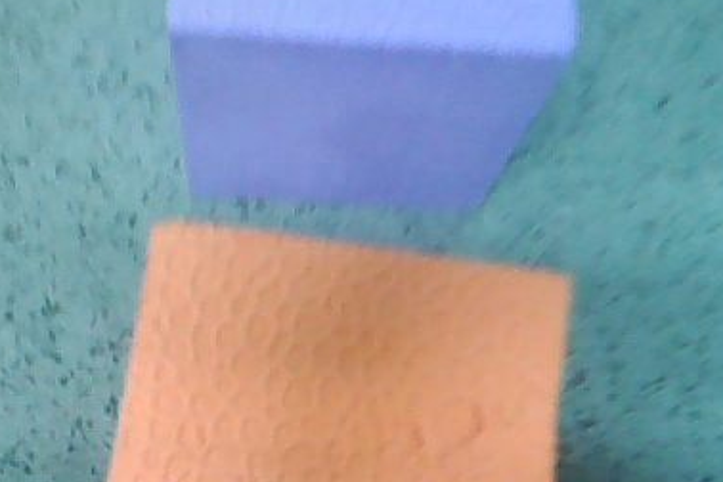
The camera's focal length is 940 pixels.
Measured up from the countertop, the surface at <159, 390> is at 6cm.
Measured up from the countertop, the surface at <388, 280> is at 6cm.
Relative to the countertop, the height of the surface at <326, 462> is 6cm.
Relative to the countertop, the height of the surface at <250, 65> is 5cm.
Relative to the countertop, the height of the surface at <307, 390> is 6cm.
